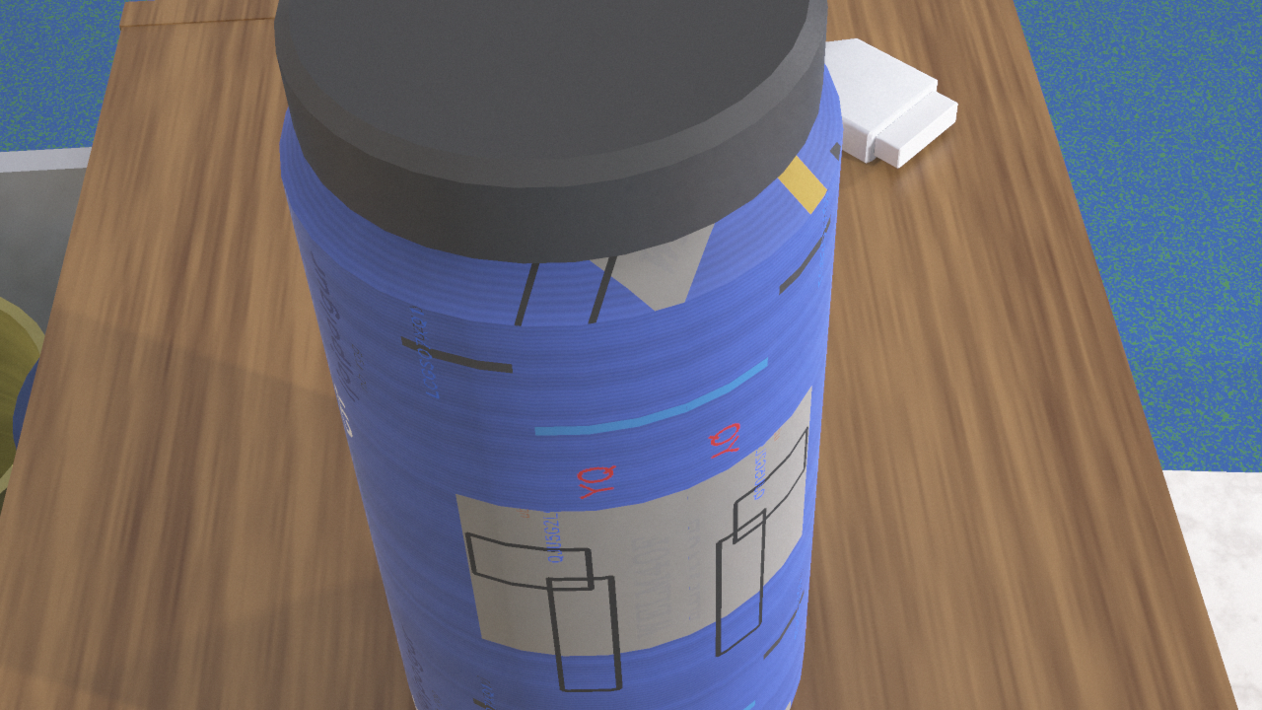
Input: How far are the plug at pixel (884, 104) and point (377, 535) from each other in cm? Digits only.
Output: 18.5
Input: How far are point (952, 615) and point (992, 623) from each other in cm? Digits only.
Output: 0.7
Input: How far are point (569, 158) and point (496, 537) from each other in cm? Digits only.
Output: 6.3
Input: How far are point (32, 360) and point (289, 238) from each other in cm? Digits only.
Output: 9.1
Input: Say whether point (377, 535) sits closer to the lens than the plug at pixel (884, 104) does.
Output: Yes.
Input: what is distance of point (952, 615) to the camera
Answer in cm. Digits only.
Output: 30.5
Input: Where along the depth axis is point (569, 158), counting from the camera in cm? Digits only.
Output: 17.6
